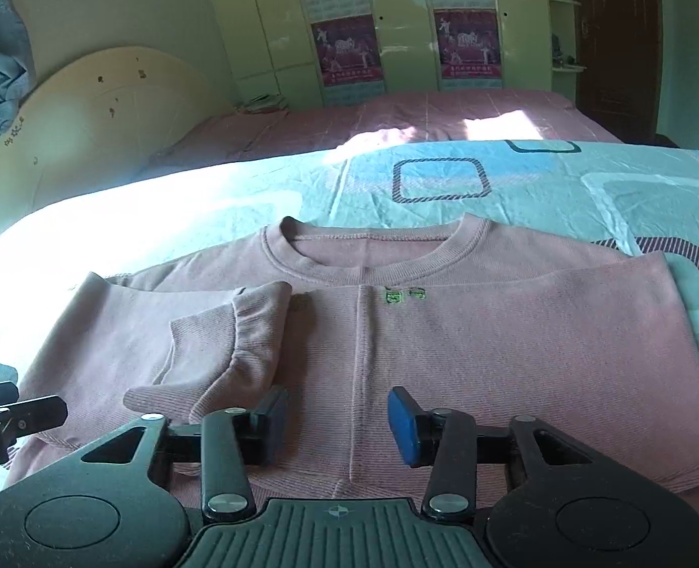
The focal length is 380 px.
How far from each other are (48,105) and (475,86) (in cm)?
232.1

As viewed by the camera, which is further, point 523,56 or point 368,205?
point 523,56

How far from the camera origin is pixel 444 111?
1402 millimetres

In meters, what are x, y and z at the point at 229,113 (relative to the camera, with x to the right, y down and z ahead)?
(-0.711, -1.033, 2.024)

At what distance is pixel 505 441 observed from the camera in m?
0.083

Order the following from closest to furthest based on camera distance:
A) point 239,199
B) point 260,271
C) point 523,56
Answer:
point 260,271 < point 239,199 < point 523,56

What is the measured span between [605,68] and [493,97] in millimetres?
1668

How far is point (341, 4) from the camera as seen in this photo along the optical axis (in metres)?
1.874

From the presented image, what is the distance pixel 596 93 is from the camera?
7.272 ft

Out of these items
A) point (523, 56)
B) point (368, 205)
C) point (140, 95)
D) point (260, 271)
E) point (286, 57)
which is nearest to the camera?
point (260, 271)

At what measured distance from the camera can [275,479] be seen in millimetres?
179

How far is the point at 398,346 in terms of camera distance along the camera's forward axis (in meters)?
0.237

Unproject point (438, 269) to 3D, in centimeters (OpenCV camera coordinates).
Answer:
(7.0, -1.1, 29.1)

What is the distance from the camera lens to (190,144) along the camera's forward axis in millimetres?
1635

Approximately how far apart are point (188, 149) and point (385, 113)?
91.0 centimetres

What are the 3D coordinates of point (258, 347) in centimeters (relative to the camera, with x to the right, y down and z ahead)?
(-5.7, 3.9, 22.9)

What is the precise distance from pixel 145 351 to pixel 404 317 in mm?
206

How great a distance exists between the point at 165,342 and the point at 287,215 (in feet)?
0.640

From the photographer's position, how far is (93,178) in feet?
3.935

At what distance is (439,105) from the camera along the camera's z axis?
1491 mm

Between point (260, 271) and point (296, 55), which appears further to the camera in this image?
point (296, 55)

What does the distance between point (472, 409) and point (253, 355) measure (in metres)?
0.134

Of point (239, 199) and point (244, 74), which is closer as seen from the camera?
point (239, 199)
